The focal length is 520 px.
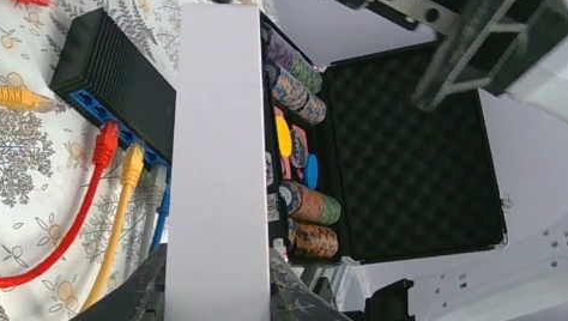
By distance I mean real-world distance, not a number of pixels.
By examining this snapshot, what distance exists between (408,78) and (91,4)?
0.505 m

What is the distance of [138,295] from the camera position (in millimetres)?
99

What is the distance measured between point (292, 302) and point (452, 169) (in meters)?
0.676

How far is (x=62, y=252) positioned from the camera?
0.293 meters

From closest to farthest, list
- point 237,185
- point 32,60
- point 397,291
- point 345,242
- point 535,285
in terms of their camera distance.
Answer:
point 237,185 < point 32,60 < point 535,285 < point 397,291 < point 345,242

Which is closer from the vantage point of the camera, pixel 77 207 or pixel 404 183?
pixel 77 207

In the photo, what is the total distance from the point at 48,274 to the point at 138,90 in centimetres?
15.0

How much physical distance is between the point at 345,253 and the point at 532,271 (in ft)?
0.930

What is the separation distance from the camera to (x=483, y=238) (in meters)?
0.708

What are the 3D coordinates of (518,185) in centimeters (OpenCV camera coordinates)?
(34.9, 3.9, 81.6)

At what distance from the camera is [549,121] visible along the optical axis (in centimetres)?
77.7

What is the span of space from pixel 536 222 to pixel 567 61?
573 mm

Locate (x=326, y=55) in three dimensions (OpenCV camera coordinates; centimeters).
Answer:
(6.3, -16.1, 82.4)

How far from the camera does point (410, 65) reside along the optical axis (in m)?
0.779

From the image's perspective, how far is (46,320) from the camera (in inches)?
11.05

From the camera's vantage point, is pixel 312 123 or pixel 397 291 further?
pixel 312 123

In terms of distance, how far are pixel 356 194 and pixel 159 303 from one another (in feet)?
2.175

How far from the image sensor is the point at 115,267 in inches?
13.66

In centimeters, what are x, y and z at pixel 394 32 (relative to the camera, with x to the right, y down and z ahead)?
(16.0, -18.7, 79.6)

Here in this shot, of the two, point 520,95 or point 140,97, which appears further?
point 140,97

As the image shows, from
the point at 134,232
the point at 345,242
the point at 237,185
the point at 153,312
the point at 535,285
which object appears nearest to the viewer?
the point at 153,312

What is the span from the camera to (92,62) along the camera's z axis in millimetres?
333

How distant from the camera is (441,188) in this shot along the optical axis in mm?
733
